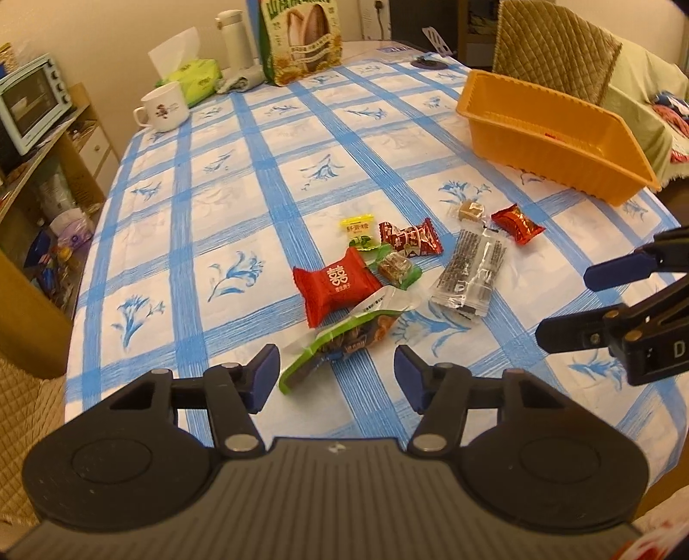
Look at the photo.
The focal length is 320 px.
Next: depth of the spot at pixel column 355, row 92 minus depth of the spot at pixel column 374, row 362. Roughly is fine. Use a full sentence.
The difference in camera distance, the spot at pixel column 355, row 92 minus the spot at pixel column 374, row 362, is 0.29m.
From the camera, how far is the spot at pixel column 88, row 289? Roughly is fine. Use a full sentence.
The spot at pixel column 88, row 289 sits 0.30m from the camera.
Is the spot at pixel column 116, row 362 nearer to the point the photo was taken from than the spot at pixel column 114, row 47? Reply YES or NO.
YES
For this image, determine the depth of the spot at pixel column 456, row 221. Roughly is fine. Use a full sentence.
The photo places the spot at pixel column 456, row 221 at a depth of 0.29m.
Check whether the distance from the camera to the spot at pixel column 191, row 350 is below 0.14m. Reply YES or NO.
NO
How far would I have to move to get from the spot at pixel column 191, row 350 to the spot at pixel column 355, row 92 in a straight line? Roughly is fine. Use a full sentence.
Measured in 3D, the distance from the spot at pixel column 191, row 350 to the spot at pixel column 355, row 92 is 0.50m.
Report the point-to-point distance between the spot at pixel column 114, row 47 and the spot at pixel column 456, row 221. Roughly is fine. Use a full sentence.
Taking depth into account, the spot at pixel column 114, row 47 and the spot at pixel column 456, row 221 are 1.41m apart.
